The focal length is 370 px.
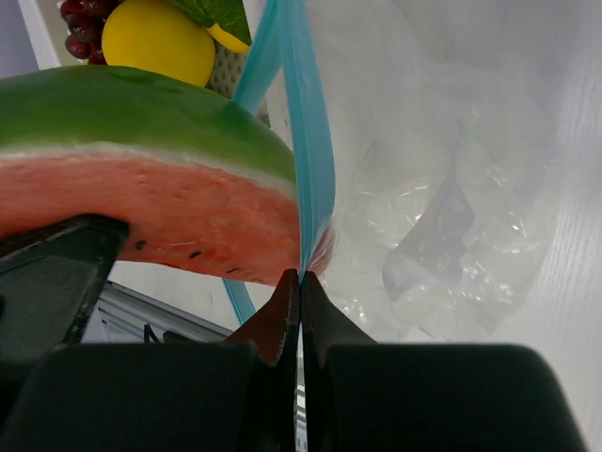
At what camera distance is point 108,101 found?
0.296 feet

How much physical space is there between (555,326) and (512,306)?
0.03m

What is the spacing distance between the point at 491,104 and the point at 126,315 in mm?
652

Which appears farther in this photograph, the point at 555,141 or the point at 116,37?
the point at 116,37

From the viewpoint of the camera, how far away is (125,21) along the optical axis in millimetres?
255

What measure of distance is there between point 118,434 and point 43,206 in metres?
0.09

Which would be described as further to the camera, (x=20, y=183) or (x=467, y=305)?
(x=467, y=305)

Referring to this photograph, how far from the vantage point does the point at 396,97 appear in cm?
27.4

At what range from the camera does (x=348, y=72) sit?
0.29 meters

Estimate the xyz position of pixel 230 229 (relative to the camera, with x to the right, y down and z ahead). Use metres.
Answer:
(-0.026, 0.000, 0.128)

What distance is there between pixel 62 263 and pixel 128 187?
3.0 centimetres

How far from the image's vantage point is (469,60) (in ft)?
0.79

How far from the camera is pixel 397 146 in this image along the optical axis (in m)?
0.28

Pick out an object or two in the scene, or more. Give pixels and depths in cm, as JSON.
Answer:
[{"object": "zip-top bag", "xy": [451, 217], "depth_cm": 27.6}]

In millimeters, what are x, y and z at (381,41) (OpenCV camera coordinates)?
(56, -136, 265)

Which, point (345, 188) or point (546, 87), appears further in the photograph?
point (345, 188)

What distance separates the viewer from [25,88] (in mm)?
89

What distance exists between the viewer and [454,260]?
288 millimetres
